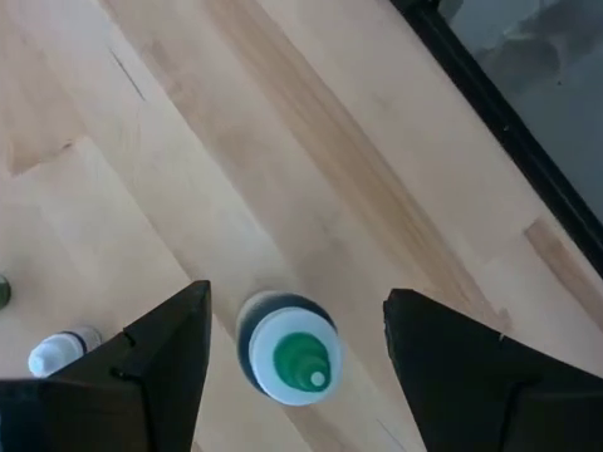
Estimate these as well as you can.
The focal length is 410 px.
* **d(the point at column 78, row 171, the green-topped food coloring bottle seen at column 289, row 358):** 0.158 m
* **Euclidean distance the point at column 543, row 348 to the point at column 210, row 126:** 0.219 m
* **the point at column 491, row 62 distance to camera:** 0.251 m
* **farther item, the green-topped food coloring bottle seen at column 289, row 358 vs the point at column 543, row 348:** the point at column 543, row 348
* **depth at the point at column 78, row 171:** 0.201 m
* **the point at column 442, row 106 distance from lens:** 0.241 m
* **the point at column 210, row 126 range from camera:** 0.217 m
